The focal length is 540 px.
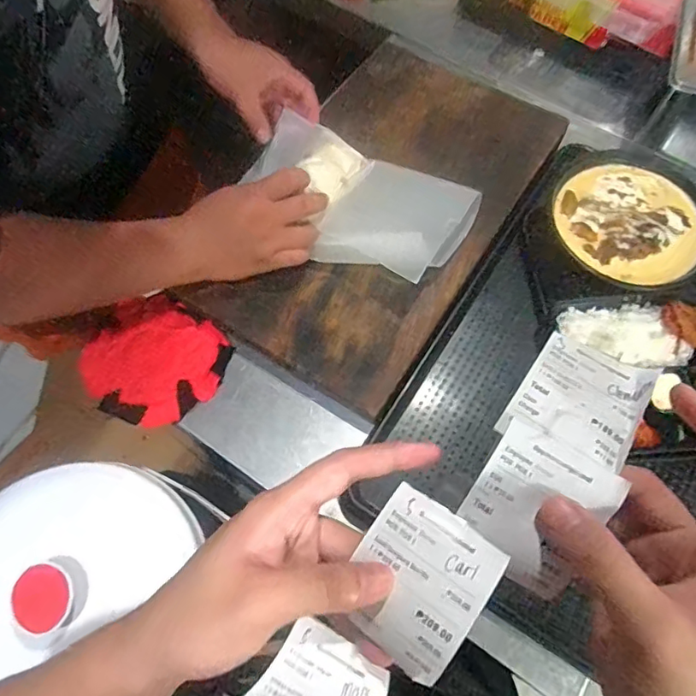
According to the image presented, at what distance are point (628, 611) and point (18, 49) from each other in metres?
0.665

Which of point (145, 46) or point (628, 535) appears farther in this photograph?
point (145, 46)

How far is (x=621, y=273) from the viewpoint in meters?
0.625

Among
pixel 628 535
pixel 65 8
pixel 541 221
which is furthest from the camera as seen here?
pixel 541 221

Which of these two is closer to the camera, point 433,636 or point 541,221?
point 433,636

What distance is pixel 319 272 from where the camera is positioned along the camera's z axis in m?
0.666

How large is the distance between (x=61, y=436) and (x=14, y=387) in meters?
0.189

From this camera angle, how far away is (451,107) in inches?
30.39

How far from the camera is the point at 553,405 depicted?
25.2 centimetres

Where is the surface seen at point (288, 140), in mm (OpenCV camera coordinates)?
(-78, -271, 711)

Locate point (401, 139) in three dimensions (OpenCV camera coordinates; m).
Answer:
(0.074, -0.288, 0.752)

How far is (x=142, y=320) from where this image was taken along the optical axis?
66.8 cm

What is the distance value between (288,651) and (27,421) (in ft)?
4.884

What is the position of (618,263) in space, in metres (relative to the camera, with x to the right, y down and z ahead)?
(0.312, -0.097, 0.627)

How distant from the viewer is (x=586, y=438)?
246 millimetres

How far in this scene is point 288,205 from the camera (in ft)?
1.973

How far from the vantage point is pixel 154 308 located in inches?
26.50

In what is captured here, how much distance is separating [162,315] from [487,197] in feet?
1.432

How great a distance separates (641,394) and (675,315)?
0.435 meters

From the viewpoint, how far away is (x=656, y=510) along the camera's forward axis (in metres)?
0.237

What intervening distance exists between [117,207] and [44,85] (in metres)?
0.183

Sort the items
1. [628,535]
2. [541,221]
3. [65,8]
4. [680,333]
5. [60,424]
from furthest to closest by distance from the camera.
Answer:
[60,424], [541,221], [680,333], [65,8], [628,535]

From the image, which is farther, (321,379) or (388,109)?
(388,109)
